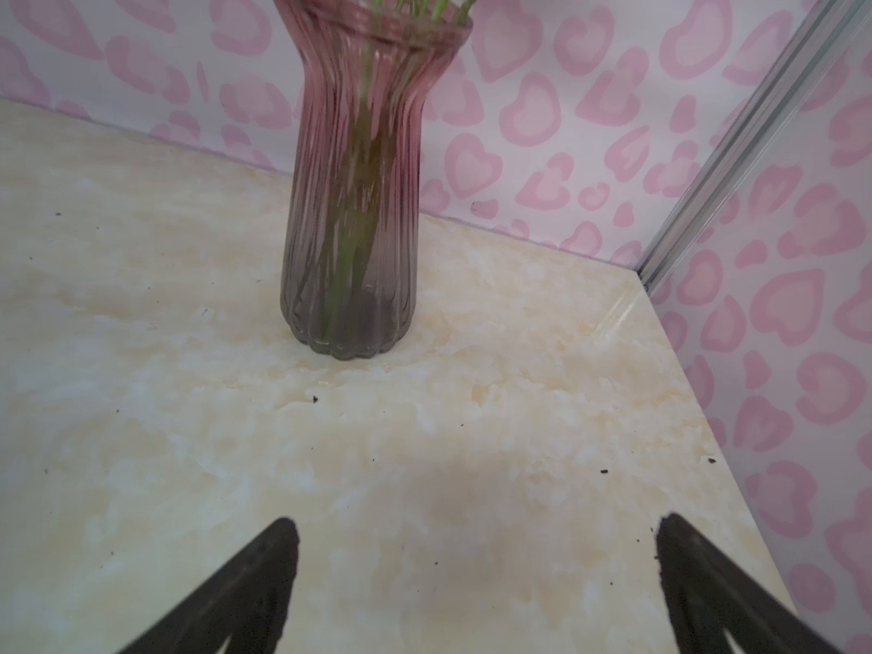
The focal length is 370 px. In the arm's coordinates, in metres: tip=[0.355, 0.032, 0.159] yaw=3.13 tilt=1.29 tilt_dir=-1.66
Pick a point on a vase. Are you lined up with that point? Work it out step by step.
Vase: pixel (375, 53)
Spot straight below the gripper: (401, 639)
Error right in the picture ≈ -0.058 m
Error up in the picture ≈ 0.154 m
Picture right, in the arm's axes = (cos(yaw), sin(yaw)) = (cos(3.13), sin(3.13)) = (-1.000, 0.012)
Picture up, in the arm's axes = (-sin(yaw), cos(yaw)) = (-0.012, -1.000)
Move = error right · picture right + error up · picture up = -0.058 · (-1.000, 0.012) + 0.154 · (-0.012, -1.000) = (0.056, -0.155) m
Goal = tip + move = (0.355, 0.032) + (0.056, -0.155) = (0.411, -0.123) m
Length of the move = √(0.056² + (-0.155)²) = 0.165 m
Lined up (within 0.02 m)? 0.165 ≥ 0.02, so no
